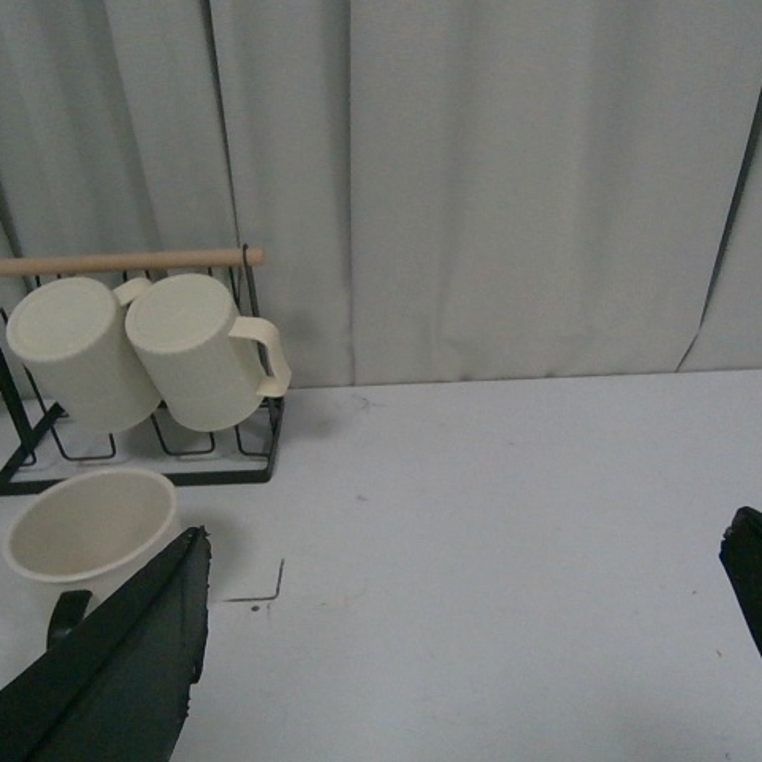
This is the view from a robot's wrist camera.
Is the cup at x=88, y=524 leftward or rightward of the gripper? left
Estimate the distance between the camera and the cup at x=88, y=524. Measure in m. Number only. 0.401
